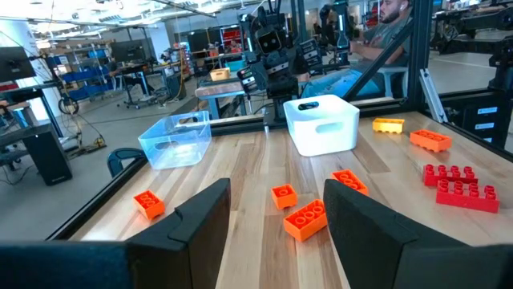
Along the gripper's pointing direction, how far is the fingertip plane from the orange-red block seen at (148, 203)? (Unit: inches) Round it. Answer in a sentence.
The remaining forward travel before the fingers are even with the orange-red block seen at (148, 203) is 11 in.
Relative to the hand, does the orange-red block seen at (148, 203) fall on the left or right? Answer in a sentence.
Relative to the end effector, the orange-red block seen at (148, 203) falls on the left.
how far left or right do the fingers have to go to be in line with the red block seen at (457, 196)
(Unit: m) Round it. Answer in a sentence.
The left-right offset of the red block seen at (457, 196) with respect to the end effector is 0.26 m to the right.
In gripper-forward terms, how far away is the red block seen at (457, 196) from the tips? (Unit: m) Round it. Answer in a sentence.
The forward distance from the fingertips along the approach axis to the red block seen at (457, 196) is 0.21 m.
